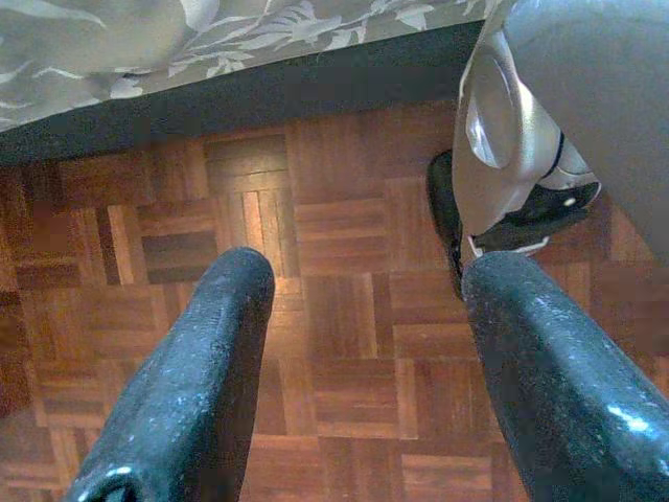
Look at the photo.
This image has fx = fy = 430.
- Estimate depth: pixel (350, 163).
[A] 62.7 cm [B] 30.9 cm
- [A]
- Estimate the real-world distance between the wood parquet floor at pixel (336, 208) and pixel (197, 220).
[A] 7.7 cm [B] 23.3 cm [C] 13.4 cm
- [B]
- Tell me how far into the scene the wood parquet floor at pixel (336, 208) sits, measured from the camera.
[A] 93.0 cm [B] 64.2 cm
- [B]
